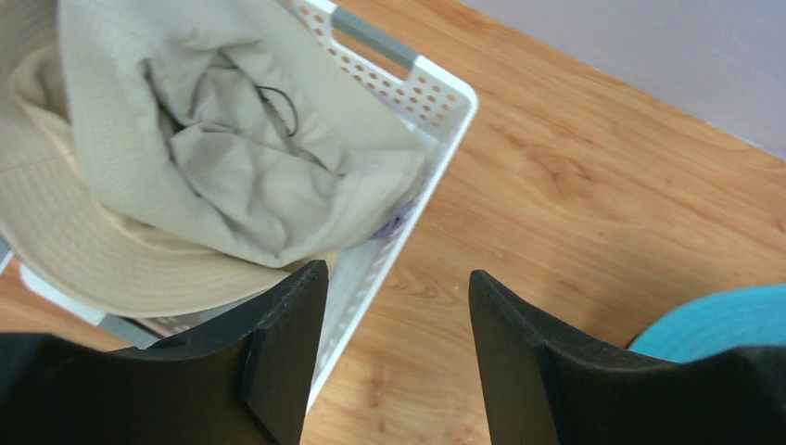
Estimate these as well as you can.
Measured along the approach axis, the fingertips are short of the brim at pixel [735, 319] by 2.4 in.
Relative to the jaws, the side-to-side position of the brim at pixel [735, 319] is 10.0 in to the right.
